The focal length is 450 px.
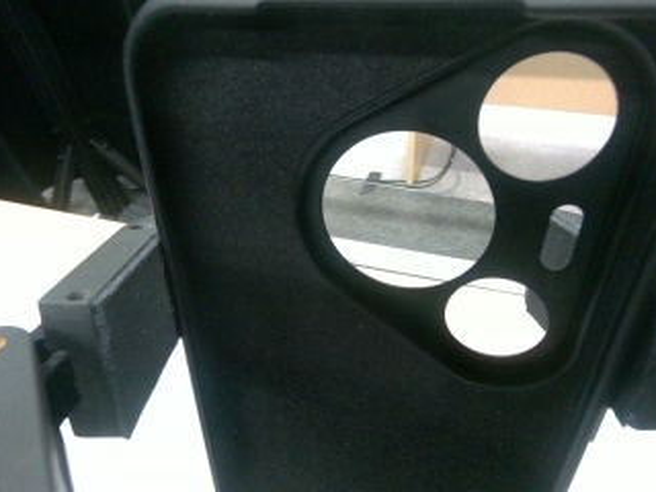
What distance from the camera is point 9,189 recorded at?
1.341 m

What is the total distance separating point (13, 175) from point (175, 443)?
1.393 metres

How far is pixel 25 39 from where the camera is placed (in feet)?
3.823

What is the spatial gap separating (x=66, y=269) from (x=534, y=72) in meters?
1.233

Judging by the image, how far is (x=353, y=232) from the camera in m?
1.463

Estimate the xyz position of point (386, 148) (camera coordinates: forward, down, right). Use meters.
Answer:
(1.824, -0.398, 0.238)

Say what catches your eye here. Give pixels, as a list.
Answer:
- black phone case [304,339]

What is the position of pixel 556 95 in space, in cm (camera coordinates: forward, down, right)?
(125.0, -42.5, 64.4)

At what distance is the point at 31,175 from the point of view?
54.34 inches

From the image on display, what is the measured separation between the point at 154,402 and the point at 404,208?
1295mm

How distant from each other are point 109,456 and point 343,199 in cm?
135.5

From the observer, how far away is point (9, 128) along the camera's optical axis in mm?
1286

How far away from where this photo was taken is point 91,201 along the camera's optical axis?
158.9 cm

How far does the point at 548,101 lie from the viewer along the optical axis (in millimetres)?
1268

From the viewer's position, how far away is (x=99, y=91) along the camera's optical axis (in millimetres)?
1323

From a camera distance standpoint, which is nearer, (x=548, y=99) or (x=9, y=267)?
(x=9, y=267)

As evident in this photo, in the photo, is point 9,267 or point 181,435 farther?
point 9,267
